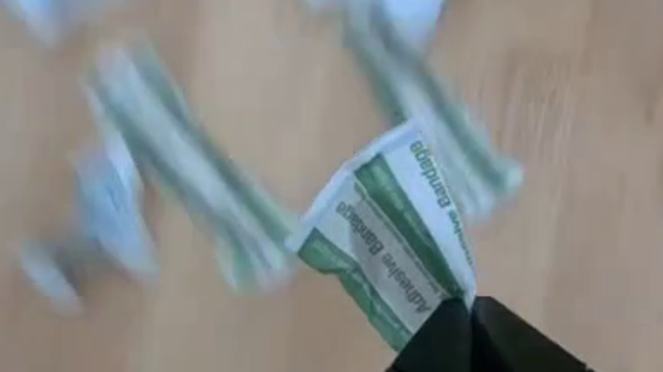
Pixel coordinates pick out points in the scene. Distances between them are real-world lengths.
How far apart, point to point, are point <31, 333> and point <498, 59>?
18.6 centimetres
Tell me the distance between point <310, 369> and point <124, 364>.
6.1 centimetres
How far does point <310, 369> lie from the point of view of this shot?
19.1 centimetres
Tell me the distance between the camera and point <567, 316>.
19.5 centimetres
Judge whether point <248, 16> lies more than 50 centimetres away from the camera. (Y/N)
N
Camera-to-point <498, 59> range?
20.5 centimetres
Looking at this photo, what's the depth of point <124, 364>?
19.1 centimetres
